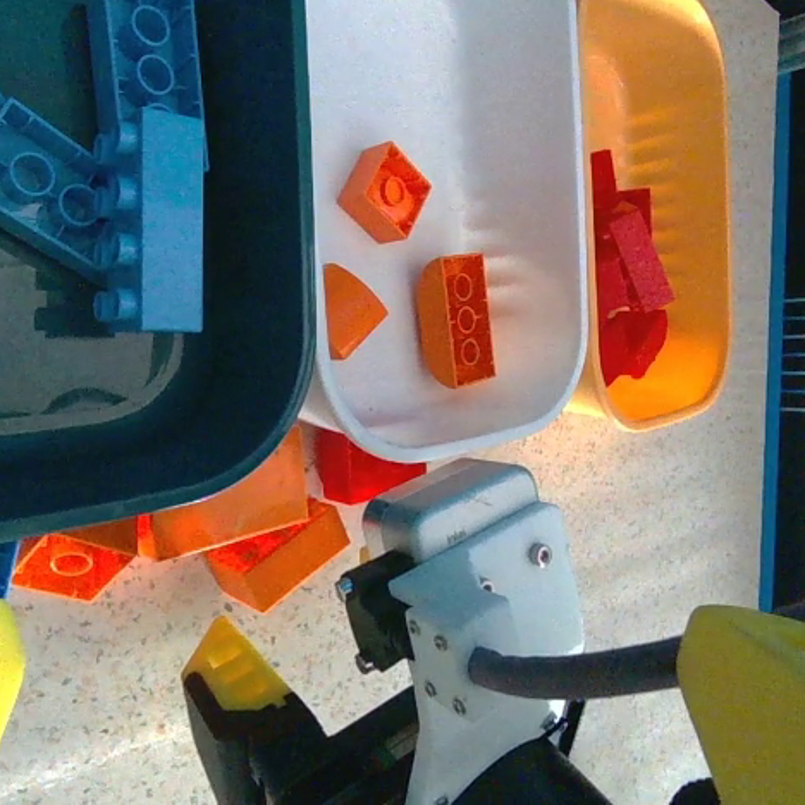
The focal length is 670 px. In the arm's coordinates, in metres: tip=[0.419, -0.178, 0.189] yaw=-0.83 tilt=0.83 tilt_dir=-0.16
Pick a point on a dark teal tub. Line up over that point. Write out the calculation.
Dark teal tub: at (255, 238)
Going straight down, the gripper lands at: (84, 520)
Error right in the image ≈ 0.064 m
Error up in the image ≈ 0.088 m
Image right, in the arm's axes = (cos(yaw), sin(yaw)) = (cos(-0.83), sin(-0.83)) = (0.675, -0.738)
Image up, in the arm's axes = (-sin(yaw), cos(yaw)) = (0.738, 0.675)
Move = error right * image right + error up * image up = 0.064 * (0.675, -0.738) + 0.088 * (0.738, 0.675) = (0.108, 0.012) m
New position = tip + move = (0.419, -0.178) + (0.108, 0.012) = (0.527, -0.166) m
Distance to move = sqrt(0.108^2 + 0.012^2) = 0.109 m
Lined up to begin with (within 0.02 m)? 0.109 >= 0.02, so no
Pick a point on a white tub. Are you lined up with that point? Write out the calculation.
White tub: at (546, 186)
Going straight down, the gripper lands at: (84, 520)
Error right in the image ≈ 0.223 m
Error up in the image ≈ 0.135 m
Image right, in the arm's axes = (cos(yaw), sin(yaw)) = (cos(-0.83), sin(-0.83)) = (0.675, -0.738)
Image up, in the arm's axes = (-sin(yaw), cos(yaw)) = (0.738, 0.675)
Move = error right * image right + error up * image up = 0.223 * (0.675, -0.738) + 0.135 * (0.738, 0.675) = (0.250, -0.073) m
New position = tip + move = (0.419, -0.178) + (0.250, -0.073) = (0.669, -0.251) m
Distance to move = sqrt(0.250^2 + (-0.073)^2) = 0.260 m
Lined up (within 0.02 m)? 0.260 >= 0.02, so no
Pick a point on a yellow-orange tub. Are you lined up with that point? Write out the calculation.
Yellow-orange tub: at (700, 152)
Going straight down, the gripper lands at: (84, 520)
Error right in the image ≈ 0.382 m
Error up in the image ≈ 0.187 m
Image right, in the arm's axes = (cos(yaw), sin(yaw)) = (cos(-0.83), sin(-0.83)) = (0.675, -0.738)
Image up, in the arm's axes = (-sin(yaw), cos(yaw)) = (0.738, 0.675)
Move = error right * image right + error up * image up = 0.382 * (0.675, -0.738) + 0.187 * (0.738, 0.675) = (0.396, -0.156) m
New position = tip + move = (0.419, -0.178) + (0.396, -0.156) = (0.815, -0.334) m
Distance to move = sqrt(0.396^2 + (-0.156)^2) = 0.426 m
Lined up (within 0.02 m)? 0.426 >= 0.02, so no
